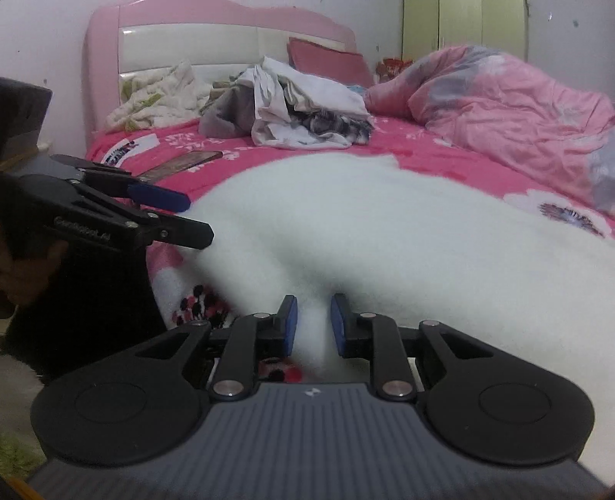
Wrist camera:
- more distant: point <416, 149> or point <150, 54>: Point <150, 54>
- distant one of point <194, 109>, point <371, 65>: Point <371, 65>
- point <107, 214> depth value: 13.7 cm
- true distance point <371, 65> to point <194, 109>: 149.6 cm
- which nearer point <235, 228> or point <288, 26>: Point <235, 228>
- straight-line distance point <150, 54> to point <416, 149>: 98.5 cm
